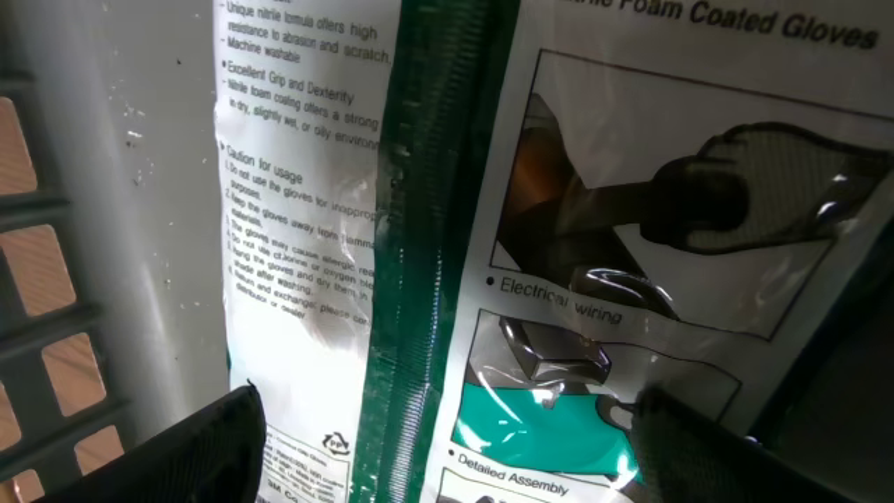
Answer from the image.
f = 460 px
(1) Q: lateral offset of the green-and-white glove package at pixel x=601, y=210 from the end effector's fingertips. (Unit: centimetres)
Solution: right 2.9
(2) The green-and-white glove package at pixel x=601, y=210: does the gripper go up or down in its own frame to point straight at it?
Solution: up
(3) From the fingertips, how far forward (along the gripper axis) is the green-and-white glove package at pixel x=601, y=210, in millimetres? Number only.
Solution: 10
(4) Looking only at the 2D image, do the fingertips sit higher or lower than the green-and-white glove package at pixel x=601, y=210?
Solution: lower
